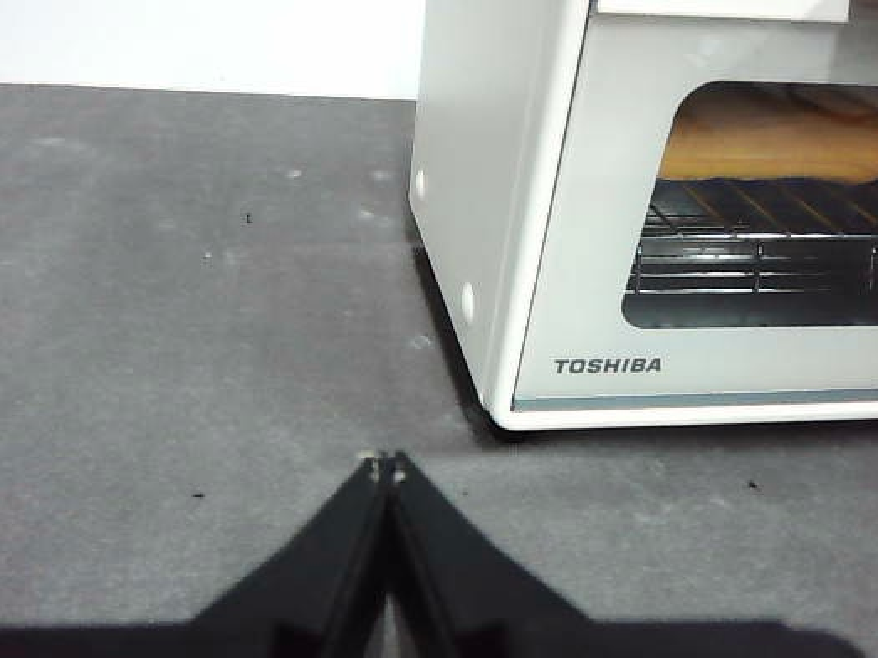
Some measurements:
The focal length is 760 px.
Input: Which direction along the image's vertical axis must the gripper shift to point at the oven?
Output: The gripper should go up.
Input: Operator question: is the oven on the right of the gripper? True or false?
Output: true
Input: How far forward, along the gripper's axis, is the oven from the tips of the jaws?
Output: That'd be 15 cm.
